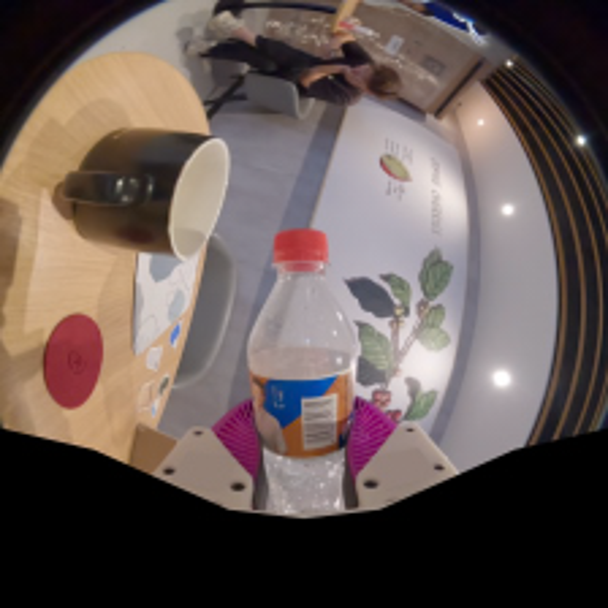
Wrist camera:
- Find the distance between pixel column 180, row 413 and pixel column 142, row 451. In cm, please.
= 108.5
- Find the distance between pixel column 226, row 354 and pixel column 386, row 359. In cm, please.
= 89.3
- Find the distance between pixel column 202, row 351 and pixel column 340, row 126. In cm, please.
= 176.5
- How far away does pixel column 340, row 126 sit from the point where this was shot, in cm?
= 140.5
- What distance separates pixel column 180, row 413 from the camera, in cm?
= 113.8
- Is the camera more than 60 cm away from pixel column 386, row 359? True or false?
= true
